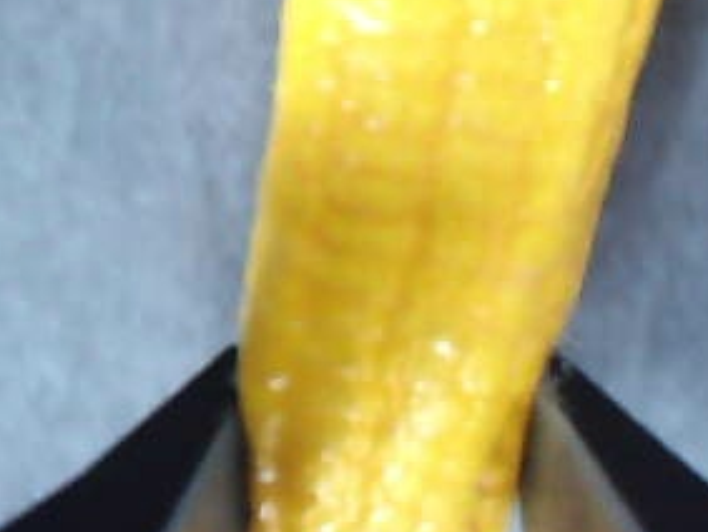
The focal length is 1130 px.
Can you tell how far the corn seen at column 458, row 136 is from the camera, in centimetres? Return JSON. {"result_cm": 10.2}
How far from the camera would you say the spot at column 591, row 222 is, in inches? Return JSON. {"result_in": 4.4}
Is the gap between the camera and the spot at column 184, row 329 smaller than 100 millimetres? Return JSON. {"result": false}
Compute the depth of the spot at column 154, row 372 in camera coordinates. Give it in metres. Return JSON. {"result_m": 0.157}
